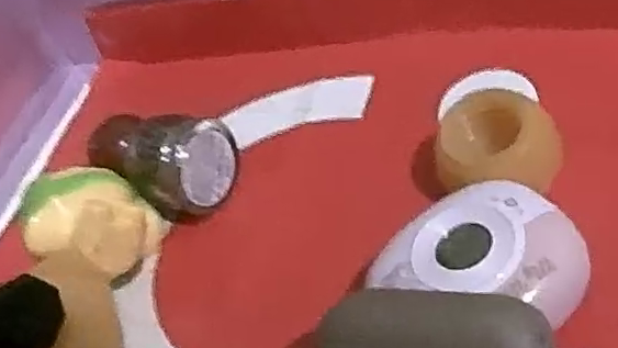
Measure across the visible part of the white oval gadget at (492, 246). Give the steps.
Real span ≈ 4.5 cm
Edge pixels: (406, 227), (589, 268)
Apparent span = √((589 − 406)² + (268 − 227)²) = 188 px
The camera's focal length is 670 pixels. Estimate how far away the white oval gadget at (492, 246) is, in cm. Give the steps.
Distance = focal length × real span / apparent span = 670 × 4.5 / 188 = 16.0 cm
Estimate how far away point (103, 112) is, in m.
0.269
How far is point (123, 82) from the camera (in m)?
0.279
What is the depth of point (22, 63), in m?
0.274
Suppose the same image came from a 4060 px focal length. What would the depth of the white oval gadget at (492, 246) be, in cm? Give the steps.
Distance = focal length × real span / apparent span = 4060 × 4.5 / 188 = 97.2 cm
